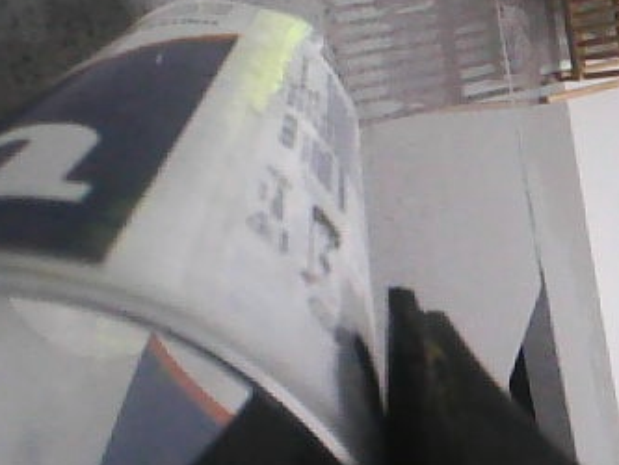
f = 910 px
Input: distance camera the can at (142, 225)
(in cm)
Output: Around 9.8 centimeters
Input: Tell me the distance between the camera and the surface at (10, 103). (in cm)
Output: Around 22.7 centimeters
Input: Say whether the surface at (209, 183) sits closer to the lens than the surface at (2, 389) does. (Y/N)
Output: Y
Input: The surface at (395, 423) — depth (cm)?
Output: Around 10.4 centimeters
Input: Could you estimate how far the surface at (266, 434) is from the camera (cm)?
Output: Around 9.1 centimeters
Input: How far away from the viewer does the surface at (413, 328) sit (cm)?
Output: Around 11.1 centimeters
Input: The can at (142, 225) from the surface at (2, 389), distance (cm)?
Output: Around 8.2 centimeters
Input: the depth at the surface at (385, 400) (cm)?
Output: Around 11.0 centimeters
